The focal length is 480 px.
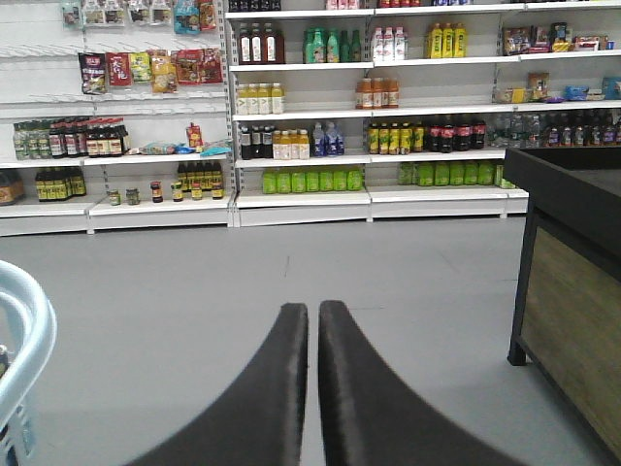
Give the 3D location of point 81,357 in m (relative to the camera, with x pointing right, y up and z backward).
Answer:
(-0.845, -0.526, -1.807)

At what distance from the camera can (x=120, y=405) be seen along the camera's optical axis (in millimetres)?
1543

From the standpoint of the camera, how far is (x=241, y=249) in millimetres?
2802

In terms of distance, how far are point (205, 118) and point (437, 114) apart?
1588 millimetres

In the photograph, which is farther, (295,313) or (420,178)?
(420,178)

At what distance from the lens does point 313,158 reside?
3151 mm

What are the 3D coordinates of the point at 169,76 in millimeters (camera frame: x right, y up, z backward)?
(-918, 934, -3201)

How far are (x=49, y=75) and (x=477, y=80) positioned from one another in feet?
9.409

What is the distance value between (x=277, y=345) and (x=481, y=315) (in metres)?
2.089

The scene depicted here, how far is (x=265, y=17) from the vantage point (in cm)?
295.7

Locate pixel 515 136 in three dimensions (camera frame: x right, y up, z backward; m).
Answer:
(1.388, 0.538, -3.221)

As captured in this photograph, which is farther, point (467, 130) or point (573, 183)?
point (467, 130)

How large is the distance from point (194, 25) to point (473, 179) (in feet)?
6.995

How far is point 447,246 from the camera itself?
2.762 meters

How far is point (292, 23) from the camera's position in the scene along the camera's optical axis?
313.5cm

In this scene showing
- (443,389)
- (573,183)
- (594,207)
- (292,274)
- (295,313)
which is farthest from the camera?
(292,274)

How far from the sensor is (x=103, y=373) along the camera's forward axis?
1.710 metres

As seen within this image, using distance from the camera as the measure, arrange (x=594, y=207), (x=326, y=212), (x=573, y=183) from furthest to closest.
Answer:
(x=326, y=212) → (x=573, y=183) → (x=594, y=207)

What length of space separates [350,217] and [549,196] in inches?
77.25

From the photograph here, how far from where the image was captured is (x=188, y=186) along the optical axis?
10.729 ft

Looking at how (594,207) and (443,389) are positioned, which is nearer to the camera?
(594,207)

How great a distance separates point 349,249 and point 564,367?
148.4 cm

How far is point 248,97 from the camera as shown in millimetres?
2999
